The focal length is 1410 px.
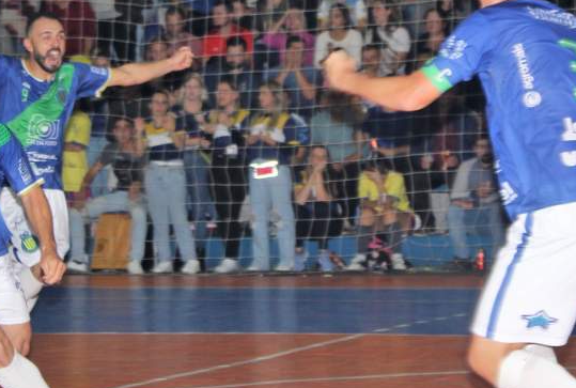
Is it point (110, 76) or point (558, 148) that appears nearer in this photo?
point (558, 148)

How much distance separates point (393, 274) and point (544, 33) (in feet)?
32.7

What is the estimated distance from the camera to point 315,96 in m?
16.0

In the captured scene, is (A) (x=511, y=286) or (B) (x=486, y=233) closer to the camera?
(A) (x=511, y=286)

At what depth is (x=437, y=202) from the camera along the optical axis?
15.2m

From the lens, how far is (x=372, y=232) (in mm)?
15371

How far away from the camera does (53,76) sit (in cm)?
985

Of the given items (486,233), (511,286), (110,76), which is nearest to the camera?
(511,286)

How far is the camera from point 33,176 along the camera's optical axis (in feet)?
23.3

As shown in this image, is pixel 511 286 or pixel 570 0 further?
pixel 570 0

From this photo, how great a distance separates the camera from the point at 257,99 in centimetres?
1622

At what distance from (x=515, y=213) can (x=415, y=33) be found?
1077 cm

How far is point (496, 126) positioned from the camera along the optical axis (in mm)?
5189

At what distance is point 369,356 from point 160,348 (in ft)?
5.12

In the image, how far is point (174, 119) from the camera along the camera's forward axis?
52.6 ft

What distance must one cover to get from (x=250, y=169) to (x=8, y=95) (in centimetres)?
586

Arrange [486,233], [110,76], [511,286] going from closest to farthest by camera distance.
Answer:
[511,286] < [110,76] < [486,233]

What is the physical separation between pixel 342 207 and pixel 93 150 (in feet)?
10.0

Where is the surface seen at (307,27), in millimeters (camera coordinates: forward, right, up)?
(16343, 223, 1929)

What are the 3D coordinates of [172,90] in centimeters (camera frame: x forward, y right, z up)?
(1629, -133, 119)

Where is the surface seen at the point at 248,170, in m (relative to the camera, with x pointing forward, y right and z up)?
(15.60, -0.44, 0.26)

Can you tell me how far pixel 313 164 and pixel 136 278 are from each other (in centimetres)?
232

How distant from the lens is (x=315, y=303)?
12.6m
